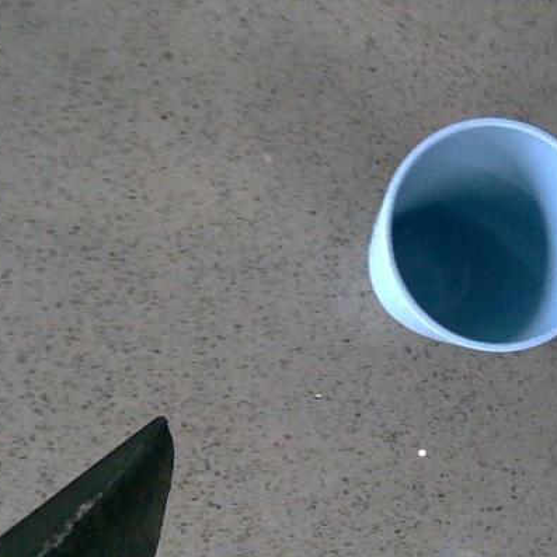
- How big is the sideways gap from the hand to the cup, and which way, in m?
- 0.059 m right
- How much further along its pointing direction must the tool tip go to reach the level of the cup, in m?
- 0.177 m
